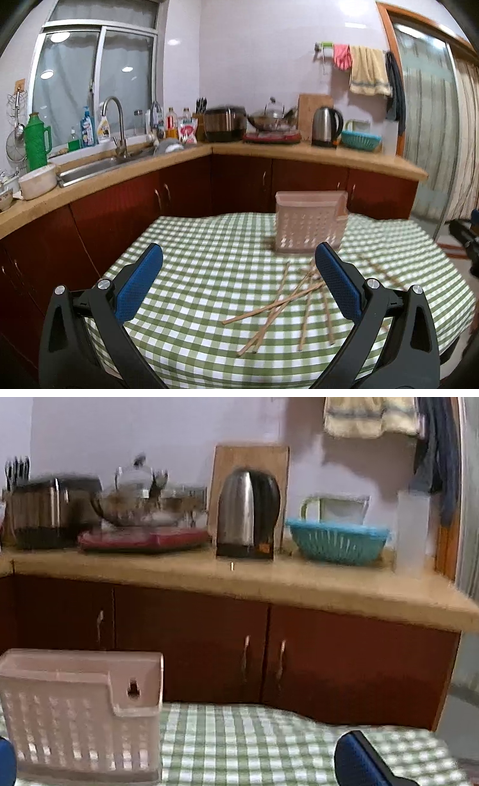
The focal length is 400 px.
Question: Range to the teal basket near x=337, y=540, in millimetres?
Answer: 964

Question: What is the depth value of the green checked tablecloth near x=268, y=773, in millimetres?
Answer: 457

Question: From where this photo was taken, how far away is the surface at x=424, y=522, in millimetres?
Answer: 921

